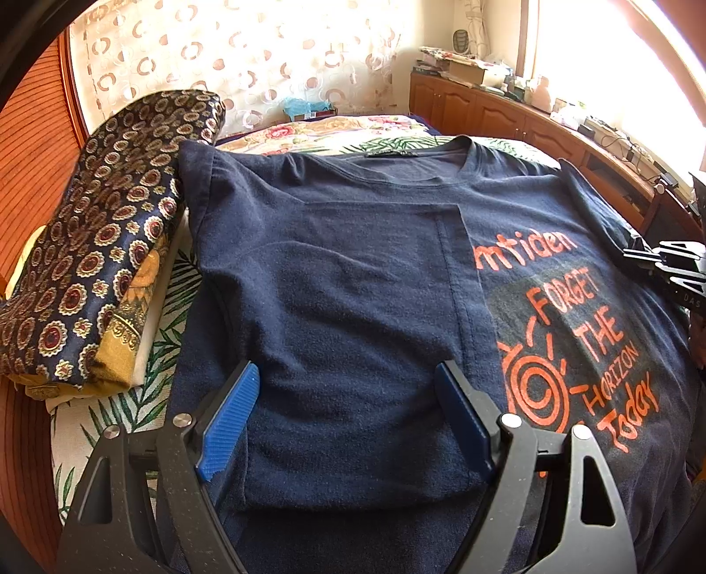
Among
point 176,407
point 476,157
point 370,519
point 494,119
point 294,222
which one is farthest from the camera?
point 494,119

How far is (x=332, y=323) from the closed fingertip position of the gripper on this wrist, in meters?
0.024

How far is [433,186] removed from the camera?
8.53 inches

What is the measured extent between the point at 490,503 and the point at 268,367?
0.100 metres

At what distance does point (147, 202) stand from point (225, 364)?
0.339 ft

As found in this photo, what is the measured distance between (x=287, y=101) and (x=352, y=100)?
0.467 m

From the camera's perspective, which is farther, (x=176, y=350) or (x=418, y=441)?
(x=176, y=350)

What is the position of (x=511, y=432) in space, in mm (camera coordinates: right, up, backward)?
(48, -39, -62)

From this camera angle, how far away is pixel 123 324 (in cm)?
10.0

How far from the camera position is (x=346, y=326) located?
131 mm

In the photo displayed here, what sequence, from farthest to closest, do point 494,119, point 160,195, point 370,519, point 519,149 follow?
point 494,119 > point 519,149 > point 160,195 > point 370,519

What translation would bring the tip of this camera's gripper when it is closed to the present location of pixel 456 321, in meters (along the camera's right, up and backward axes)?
(0.057, 0.023, -0.002)

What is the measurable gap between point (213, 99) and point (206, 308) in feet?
0.733

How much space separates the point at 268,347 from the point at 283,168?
16.3 centimetres

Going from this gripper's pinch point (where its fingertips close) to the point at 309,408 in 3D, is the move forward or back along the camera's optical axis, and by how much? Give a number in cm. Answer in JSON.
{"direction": "back", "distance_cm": 2.4}

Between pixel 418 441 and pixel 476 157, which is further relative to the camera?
pixel 476 157

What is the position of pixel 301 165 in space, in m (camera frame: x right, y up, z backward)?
(-0.040, 0.118, -0.221)

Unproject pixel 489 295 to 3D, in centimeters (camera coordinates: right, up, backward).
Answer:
(8.3, 0.2, -14.5)

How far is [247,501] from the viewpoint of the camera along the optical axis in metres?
0.080

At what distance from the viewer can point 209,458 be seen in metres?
0.062

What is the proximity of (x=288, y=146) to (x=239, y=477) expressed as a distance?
113.7 centimetres

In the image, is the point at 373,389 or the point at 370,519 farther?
the point at 373,389

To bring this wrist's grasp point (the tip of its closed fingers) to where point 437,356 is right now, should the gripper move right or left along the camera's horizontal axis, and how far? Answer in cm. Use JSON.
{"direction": "right", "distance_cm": 4.2}

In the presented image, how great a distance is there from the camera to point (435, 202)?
8.04 inches

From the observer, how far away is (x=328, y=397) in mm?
109

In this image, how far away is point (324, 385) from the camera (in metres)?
0.113

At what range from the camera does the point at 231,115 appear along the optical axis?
4.693ft
